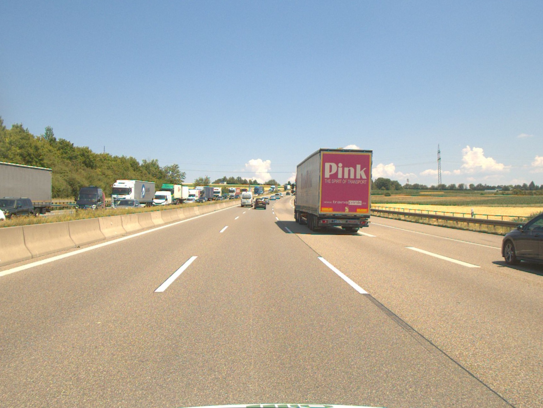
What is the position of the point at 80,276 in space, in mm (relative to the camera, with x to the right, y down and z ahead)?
(-3913, 1416, 11160)

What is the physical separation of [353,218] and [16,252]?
1804 centimetres

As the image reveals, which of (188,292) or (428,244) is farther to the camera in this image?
(428,244)

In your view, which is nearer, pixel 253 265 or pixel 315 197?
pixel 253 265

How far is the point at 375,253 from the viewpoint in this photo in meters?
17.2

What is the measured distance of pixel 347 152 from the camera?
2570cm

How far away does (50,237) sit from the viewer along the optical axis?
52.1 ft

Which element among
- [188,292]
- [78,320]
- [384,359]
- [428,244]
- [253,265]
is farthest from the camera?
[428,244]

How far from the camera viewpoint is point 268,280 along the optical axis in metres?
11.0

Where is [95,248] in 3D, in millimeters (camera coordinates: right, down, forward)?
(-5606, 1353, 17341)

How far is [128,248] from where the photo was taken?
1775 centimetres

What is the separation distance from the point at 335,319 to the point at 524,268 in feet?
28.1

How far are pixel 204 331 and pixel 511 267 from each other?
10.1 metres

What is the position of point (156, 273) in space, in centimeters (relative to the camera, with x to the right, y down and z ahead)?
(-249, 142, 1180)

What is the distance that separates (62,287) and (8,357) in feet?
14.6

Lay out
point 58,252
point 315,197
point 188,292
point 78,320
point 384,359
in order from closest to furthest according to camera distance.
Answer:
point 384,359 < point 78,320 < point 188,292 < point 58,252 < point 315,197

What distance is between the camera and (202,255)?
15.7 m

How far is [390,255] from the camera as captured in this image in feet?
54.2

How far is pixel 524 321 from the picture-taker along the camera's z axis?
24.6 feet

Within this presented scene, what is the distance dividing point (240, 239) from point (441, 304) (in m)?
14.2

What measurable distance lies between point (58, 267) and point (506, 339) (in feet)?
32.1

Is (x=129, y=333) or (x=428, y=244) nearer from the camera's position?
(x=129, y=333)

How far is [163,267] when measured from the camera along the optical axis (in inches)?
506
